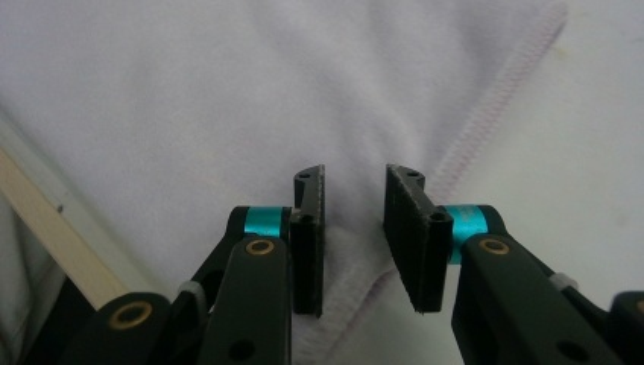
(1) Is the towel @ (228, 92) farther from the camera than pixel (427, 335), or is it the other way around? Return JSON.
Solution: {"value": "towel @ (228, 92)"}
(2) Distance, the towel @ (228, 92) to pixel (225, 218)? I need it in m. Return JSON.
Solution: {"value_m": 0.067}
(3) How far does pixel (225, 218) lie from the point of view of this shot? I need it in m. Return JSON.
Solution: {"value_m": 0.113}
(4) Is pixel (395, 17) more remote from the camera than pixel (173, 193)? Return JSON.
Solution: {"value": true}
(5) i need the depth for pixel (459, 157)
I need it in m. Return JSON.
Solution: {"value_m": 0.114}
